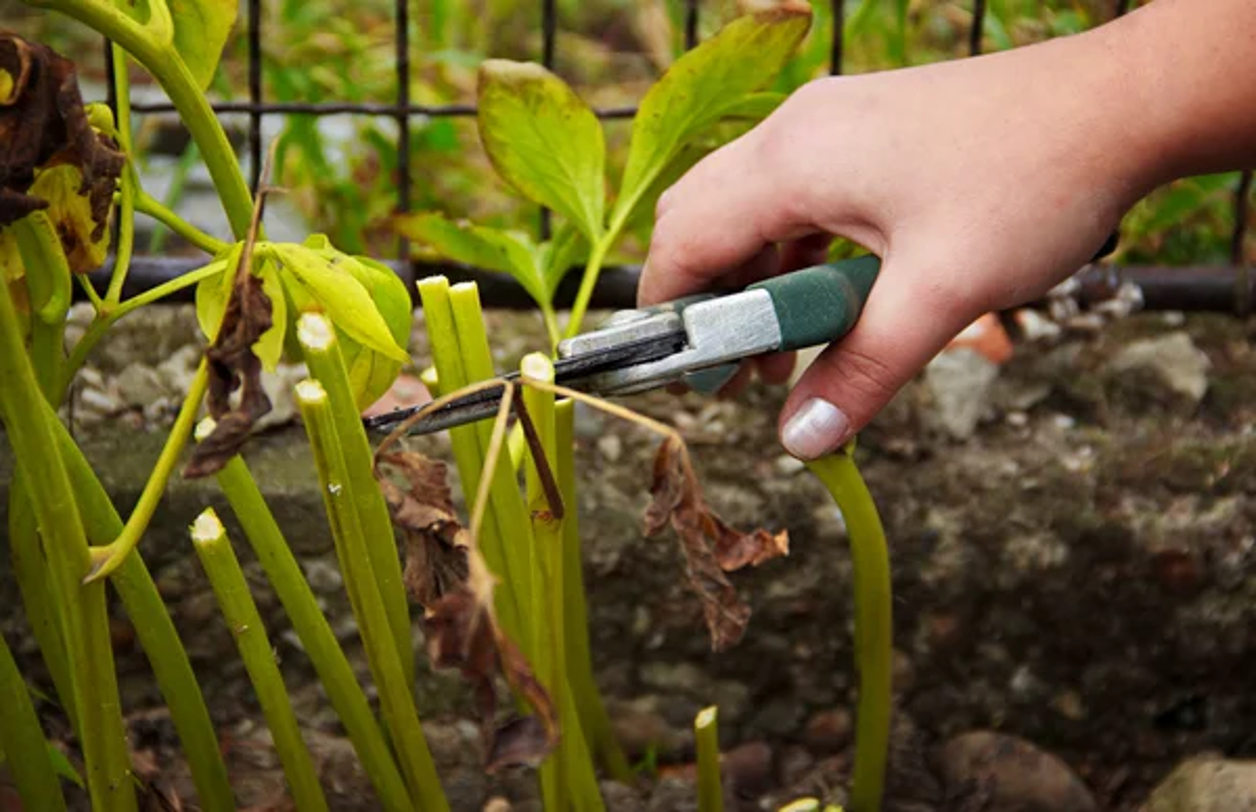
Q1. Distance of the cut stem near (361, 476) from the lens? Round it.
A1. 0.54 metres

Q2. depth from camera for the pruning shears near (691, 342)
Round it.
A2. 0.56 metres

Q3. How much distance lies between the thick green stalk near (580, 614) and the surface at (1167, 540), point to point? Round it.
A3. 0.21 metres

Q4. From where this photo was taken, how far away is the thick green stalk near (580, 614)? Round it.
A4. 0.63 metres

Q5. In terms of distance to the camera, which is greater: the green stem near (153, 633) or the surface at (1167, 540)?
A5. The surface at (1167, 540)

